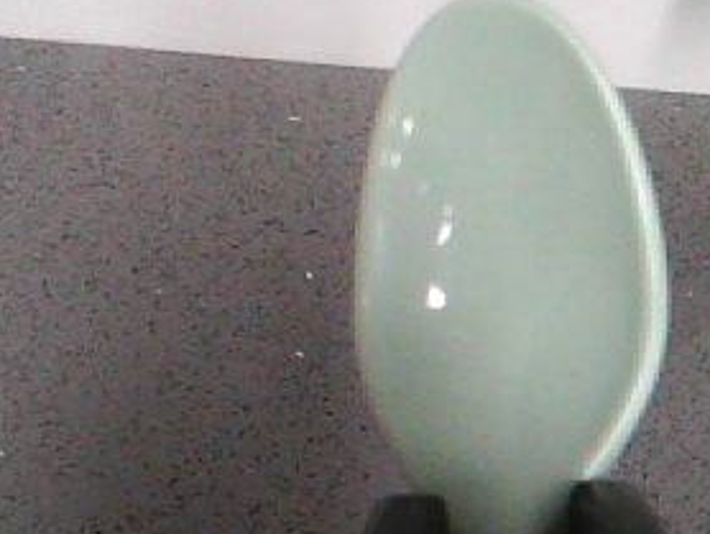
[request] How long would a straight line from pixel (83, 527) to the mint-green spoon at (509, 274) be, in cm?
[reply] 30.5 centimeters
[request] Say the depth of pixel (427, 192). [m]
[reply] 0.132 meters
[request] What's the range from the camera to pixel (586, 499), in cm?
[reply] 11.0 centimeters
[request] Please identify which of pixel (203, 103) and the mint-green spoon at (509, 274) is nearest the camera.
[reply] the mint-green spoon at (509, 274)
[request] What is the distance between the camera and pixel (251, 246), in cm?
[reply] 48.2 centimeters
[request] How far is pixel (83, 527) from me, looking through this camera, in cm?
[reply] 40.5 centimeters
